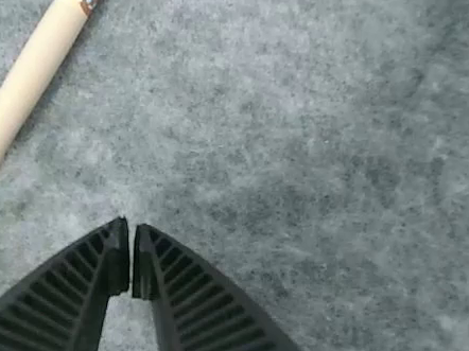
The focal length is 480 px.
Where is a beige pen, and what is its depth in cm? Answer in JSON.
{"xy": [29, 62], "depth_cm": 15.1}
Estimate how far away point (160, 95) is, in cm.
15.5
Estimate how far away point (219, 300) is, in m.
0.101
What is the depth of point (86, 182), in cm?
15.5
